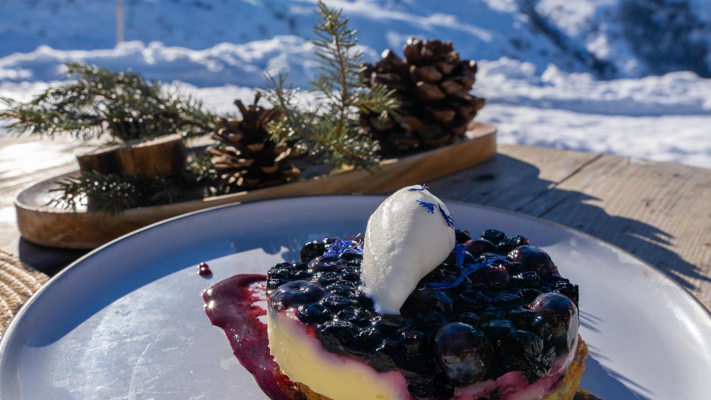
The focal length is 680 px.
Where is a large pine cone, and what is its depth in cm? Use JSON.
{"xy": [423, 96], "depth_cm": 41.8}
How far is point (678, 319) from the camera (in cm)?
22.9
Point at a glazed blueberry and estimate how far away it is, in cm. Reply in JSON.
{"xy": [462, 352], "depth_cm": 19.1}
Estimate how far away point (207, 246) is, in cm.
30.3
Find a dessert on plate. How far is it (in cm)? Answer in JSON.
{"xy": [411, 316], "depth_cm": 21.0}
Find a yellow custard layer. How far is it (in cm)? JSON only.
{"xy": [383, 384], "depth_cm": 20.3}
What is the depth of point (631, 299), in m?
0.248
